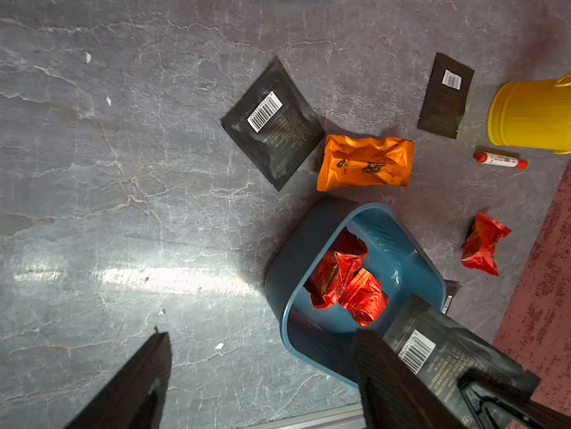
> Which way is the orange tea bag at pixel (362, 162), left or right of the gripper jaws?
Right.
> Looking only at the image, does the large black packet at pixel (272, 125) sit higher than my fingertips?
Yes.
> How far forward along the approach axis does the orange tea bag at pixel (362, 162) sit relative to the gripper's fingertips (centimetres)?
Approx. 20.8 cm.
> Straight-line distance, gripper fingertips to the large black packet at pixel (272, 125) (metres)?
Approx. 0.202 m.
